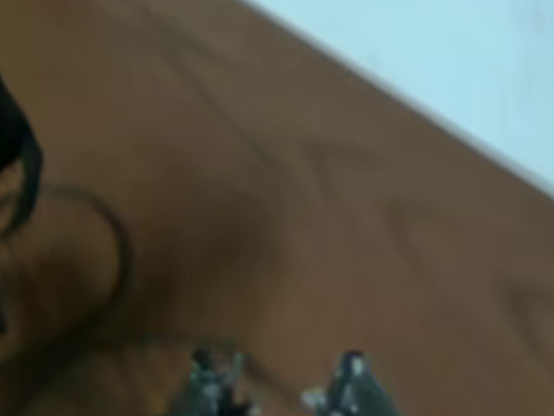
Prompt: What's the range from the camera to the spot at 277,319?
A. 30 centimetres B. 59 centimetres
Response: B. 59 centimetres

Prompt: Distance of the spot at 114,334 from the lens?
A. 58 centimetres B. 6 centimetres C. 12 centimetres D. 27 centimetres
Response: A. 58 centimetres

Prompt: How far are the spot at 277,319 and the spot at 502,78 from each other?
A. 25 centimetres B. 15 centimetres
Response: A. 25 centimetres

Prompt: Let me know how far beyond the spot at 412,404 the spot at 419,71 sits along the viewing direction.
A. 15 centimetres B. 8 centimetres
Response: A. 15 centimetres

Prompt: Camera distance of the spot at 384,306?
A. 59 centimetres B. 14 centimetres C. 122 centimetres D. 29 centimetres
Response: A. 59 centimetres

